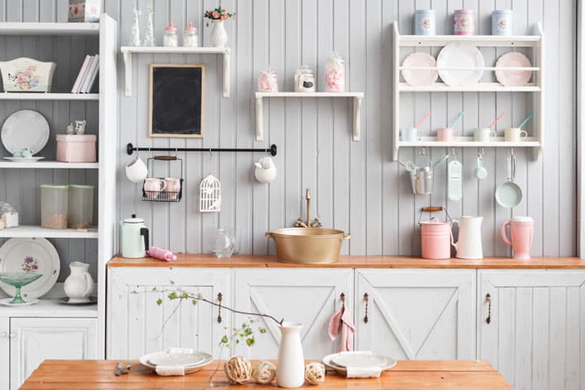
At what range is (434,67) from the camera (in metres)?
4.27

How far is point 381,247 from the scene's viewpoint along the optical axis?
14.1 feet

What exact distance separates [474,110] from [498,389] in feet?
6.99

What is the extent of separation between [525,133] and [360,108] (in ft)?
2.99

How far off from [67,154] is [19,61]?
1.82 ft

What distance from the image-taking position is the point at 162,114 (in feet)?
14.0

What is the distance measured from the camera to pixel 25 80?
405 centimetres

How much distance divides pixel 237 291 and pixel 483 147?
1.55m

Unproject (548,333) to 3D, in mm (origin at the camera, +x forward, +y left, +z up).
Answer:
(3966, -1281, -694)

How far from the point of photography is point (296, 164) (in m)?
4.29

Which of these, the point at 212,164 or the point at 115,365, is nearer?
the point at 115,365

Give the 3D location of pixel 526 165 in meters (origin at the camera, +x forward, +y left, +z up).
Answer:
(4.33, -1.28, 0.16)

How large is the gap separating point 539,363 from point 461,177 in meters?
1.04

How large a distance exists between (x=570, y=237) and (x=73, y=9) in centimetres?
292

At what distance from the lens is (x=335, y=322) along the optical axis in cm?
390

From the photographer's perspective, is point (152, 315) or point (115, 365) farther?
point (152, 315)

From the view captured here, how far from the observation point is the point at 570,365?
3986mm

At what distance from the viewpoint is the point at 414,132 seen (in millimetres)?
4196

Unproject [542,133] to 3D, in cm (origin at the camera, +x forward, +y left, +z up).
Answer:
(420, -132, 32)

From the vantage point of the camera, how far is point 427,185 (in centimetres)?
420
